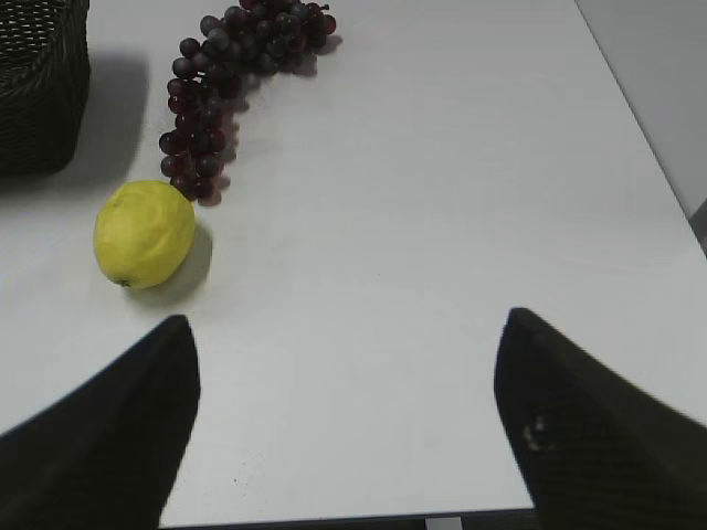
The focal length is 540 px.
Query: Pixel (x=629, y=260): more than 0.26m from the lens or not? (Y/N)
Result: Y
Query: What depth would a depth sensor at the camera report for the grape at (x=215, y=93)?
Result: 0.475m
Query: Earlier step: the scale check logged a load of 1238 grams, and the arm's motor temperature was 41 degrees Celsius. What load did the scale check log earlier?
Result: The scale check logged a load of 1238 grams.
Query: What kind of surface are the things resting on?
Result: They are resting on a plain white tabletop.
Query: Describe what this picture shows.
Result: A yellow fruit, a bunch of dark red grapes and part of a dark woven basket sit on a white surface, with two dark gripper fingers at the bottom of the view.
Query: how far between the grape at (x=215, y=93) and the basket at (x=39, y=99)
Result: 0.141m
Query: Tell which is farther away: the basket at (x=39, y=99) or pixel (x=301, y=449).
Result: the basket at (x=39, y=99)
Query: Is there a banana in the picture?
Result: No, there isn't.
